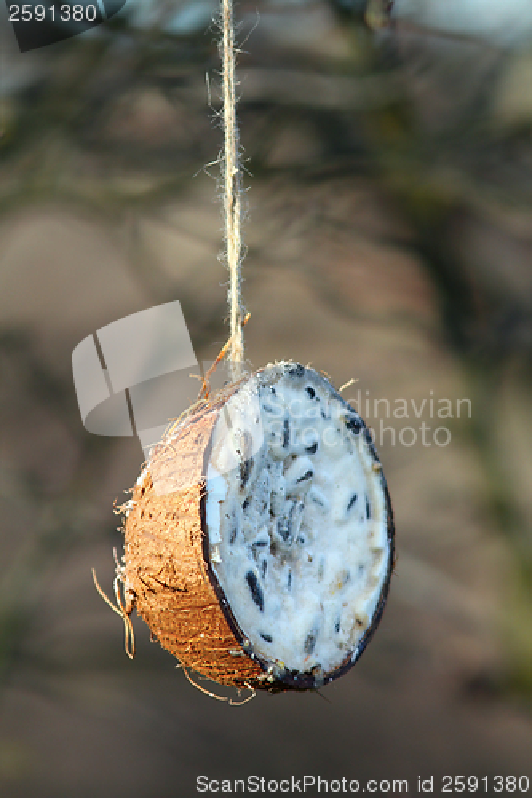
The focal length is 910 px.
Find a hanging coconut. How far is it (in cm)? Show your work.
Pixel: (261, 535)
Edge pixels: (245, 685), (280, 363)
Size in pixels = √((280 − 245)² + (685 − 363)²) = 324 px
Actual size ≈ 11.0 cm
Depth = focal length × actual size / size in pixels = 910 × 11.0 / 324 = 30.9 cm
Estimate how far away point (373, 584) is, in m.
0.34
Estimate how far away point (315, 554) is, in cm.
33.0
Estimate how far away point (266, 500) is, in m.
0.31
